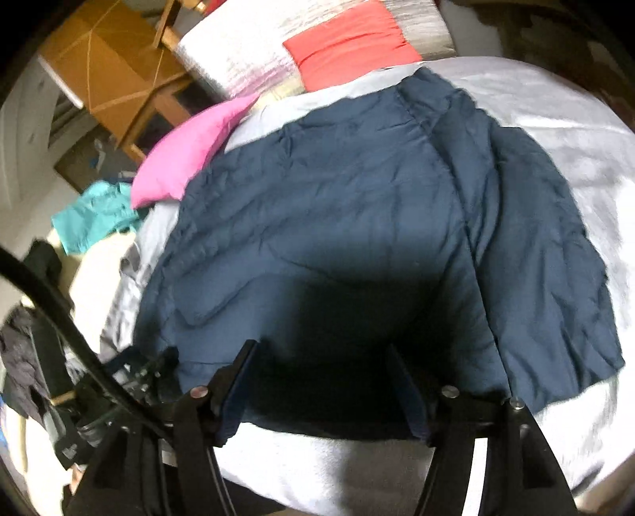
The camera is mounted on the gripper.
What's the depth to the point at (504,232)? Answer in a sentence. Looking through the camera, the point at (504,232) is about 0.088m away.
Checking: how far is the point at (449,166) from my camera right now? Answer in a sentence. From the lens, the point at (449,166) is about 0.114m away.
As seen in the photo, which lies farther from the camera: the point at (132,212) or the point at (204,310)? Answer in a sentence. Between the point at (204,310) and the point at (132,212), the one that lies farther from the camera is the point at (132,212).
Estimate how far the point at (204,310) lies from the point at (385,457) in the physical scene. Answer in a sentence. The distance of the point at (385,457) from the point at (204,310) is about 0.153m.
